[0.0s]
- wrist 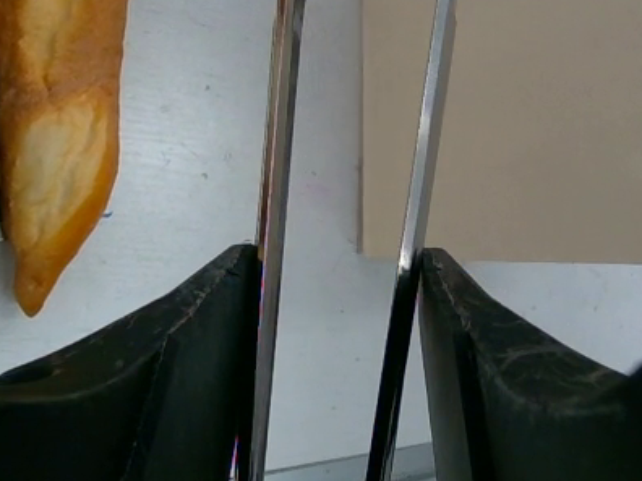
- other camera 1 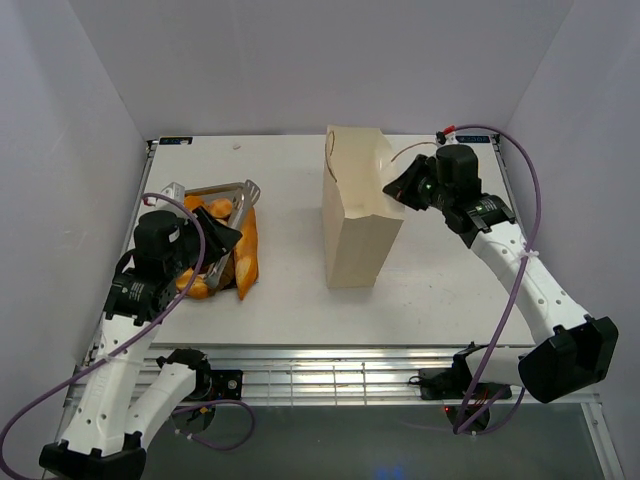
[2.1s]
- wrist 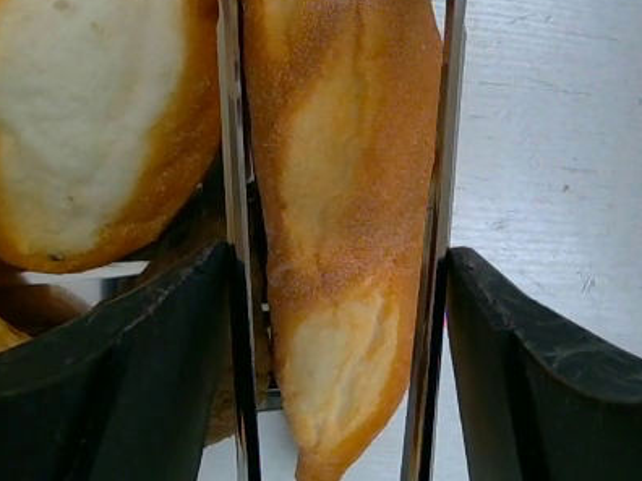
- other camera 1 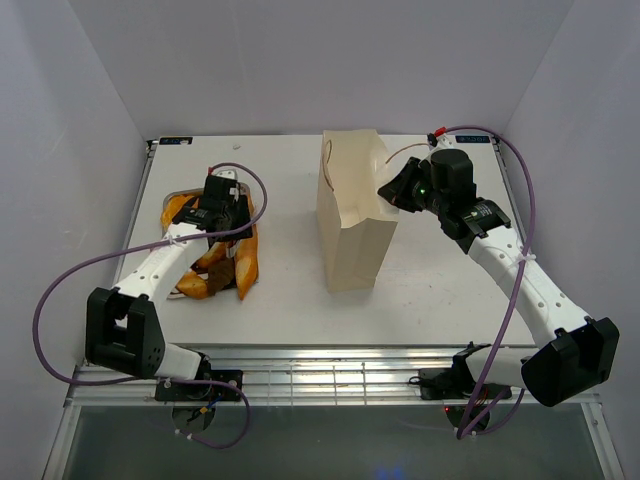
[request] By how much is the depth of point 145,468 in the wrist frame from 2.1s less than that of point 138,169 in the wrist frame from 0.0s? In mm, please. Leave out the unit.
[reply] 280
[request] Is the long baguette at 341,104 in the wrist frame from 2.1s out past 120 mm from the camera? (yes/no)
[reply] Yes
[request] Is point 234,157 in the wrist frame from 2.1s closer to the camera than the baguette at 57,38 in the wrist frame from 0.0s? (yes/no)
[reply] Yes
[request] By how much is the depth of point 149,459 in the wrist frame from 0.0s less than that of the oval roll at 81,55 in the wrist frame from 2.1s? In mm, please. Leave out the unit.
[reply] 99
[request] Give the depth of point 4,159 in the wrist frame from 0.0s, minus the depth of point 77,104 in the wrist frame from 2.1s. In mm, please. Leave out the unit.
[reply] 120
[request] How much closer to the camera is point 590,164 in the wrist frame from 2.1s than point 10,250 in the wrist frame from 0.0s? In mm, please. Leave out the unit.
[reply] 89
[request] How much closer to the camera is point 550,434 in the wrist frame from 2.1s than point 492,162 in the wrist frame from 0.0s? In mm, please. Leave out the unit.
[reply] 290
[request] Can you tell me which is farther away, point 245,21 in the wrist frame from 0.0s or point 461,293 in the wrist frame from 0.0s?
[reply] point 245,21 in the wrist frame from 0.0s
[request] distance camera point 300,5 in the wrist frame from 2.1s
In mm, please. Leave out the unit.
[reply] 188
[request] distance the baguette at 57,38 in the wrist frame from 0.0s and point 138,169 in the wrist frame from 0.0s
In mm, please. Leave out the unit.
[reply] 96
